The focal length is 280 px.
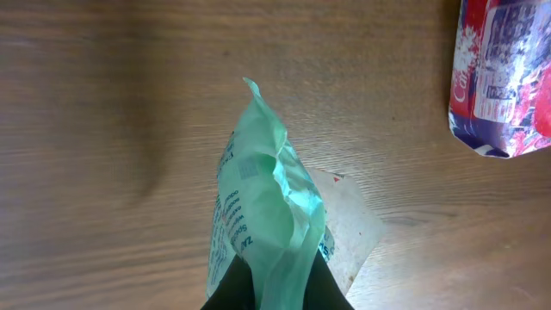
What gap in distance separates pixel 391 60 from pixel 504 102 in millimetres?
82

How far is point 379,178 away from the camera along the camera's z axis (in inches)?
9.50

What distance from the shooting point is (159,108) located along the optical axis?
174 millimetres

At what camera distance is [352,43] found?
0.196m

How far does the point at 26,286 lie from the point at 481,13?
361 mm

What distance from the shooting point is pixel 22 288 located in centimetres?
18.5

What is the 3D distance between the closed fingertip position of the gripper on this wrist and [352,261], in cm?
19.6

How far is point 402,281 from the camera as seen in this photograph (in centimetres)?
29.5

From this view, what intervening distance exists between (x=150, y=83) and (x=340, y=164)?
150 mm

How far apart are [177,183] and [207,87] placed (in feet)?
0.226

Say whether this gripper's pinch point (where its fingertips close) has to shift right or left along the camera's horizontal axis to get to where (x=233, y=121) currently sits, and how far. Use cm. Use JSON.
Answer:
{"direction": "left", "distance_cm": 2.6}

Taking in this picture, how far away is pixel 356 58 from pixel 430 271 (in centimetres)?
25.0

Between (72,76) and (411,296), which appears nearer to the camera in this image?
(72,76)

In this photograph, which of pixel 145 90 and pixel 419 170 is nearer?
pixel 145 90

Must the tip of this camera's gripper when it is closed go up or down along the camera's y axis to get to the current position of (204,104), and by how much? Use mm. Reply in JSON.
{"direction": "up", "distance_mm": 67}

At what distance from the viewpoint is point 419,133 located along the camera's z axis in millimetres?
238

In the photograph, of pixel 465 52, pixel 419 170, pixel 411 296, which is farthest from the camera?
pixel 411 296

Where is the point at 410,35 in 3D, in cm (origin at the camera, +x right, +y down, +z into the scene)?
(10.2, -8.8, 20.7)

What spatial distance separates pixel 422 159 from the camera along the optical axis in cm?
24.9

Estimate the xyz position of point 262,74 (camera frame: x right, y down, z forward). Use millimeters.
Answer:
(-7, -53, 185)

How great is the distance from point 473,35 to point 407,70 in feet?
0.157

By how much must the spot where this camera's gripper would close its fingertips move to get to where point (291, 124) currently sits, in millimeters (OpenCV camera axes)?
(13, -56, 108)

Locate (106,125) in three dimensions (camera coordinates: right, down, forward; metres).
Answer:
(-0.101, -0.017, 0.169)

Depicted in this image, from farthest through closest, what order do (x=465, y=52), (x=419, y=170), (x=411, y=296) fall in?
(x=411, y=296), (x=419, y=170), (x=465, y=52)

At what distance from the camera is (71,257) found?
0.617 ft

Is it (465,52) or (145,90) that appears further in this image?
(465,52)

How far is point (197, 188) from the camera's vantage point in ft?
0.650
